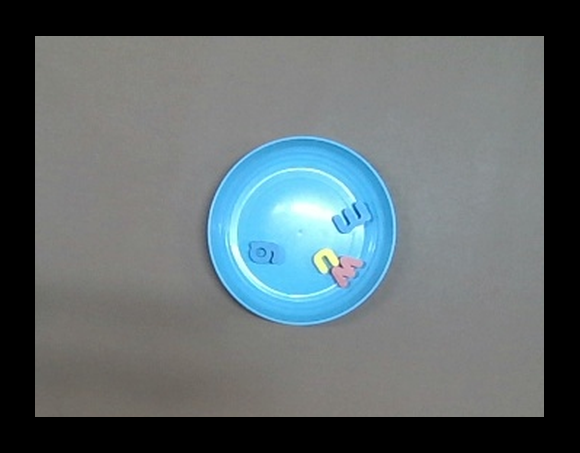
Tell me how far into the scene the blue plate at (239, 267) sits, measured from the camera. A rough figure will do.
In camera coordinates, the blue plate at (239, 267) has a depth of 0.61 m.
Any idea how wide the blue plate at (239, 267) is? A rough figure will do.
Measured across, the blue plate at (239, 267) comes to 0.20 m.
